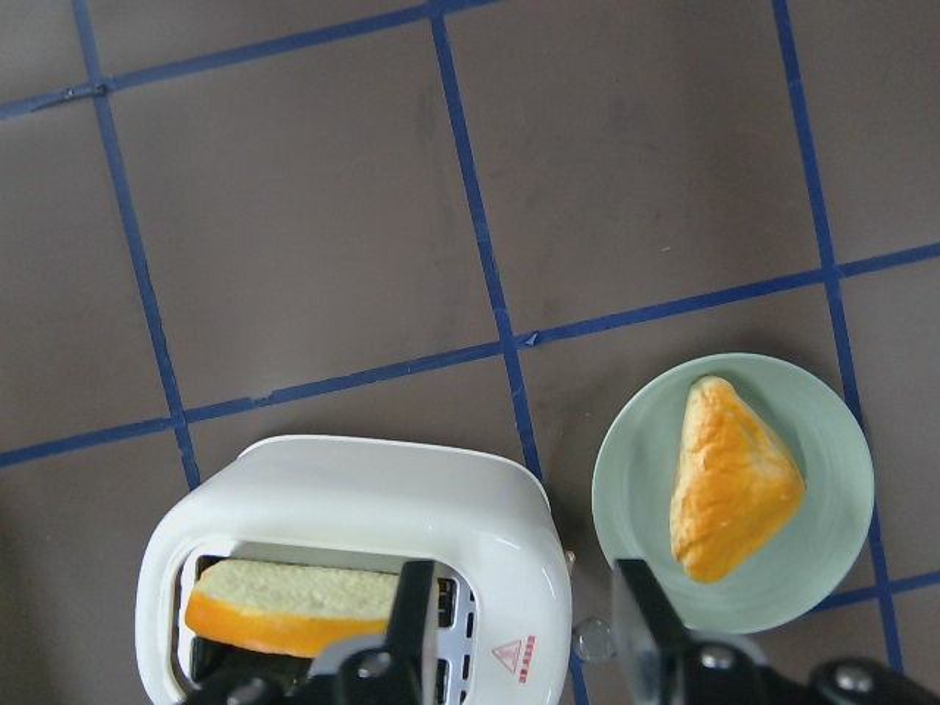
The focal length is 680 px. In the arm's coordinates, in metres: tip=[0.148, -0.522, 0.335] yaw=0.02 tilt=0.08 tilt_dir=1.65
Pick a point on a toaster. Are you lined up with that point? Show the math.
Toaster: pixel (304, 500)
Spot straight below the gripper: (493, 424)
Error right in the image ≈ -0.101 m
Error up in the image ≈ -0.019 m
Image right, in the arm's axes = (cos(yaw), sin(yaw)) = (cos(0.02), sin(0.02)) = (1.000, 0.020)
Image up, in the arm's axes = (-sin(yaw), cos(yaw)) = (-0.020, 1.000)
Move = error right × image right + error up × image up = -0.101 × (1.000, 0.020) + (-0.019) × (-0.020, 1.000) = (-0.101, -0.021) m
Goal = tip + move = (0.148, -0.522) + (-0.101, -0.021) = (0.047, -0.543) m
Distance to move = √((-0.101)² + (-0.021)²) = 0.103 m
Lined up (within 0.02 m)? 0.103 ≥ 0.02, so no
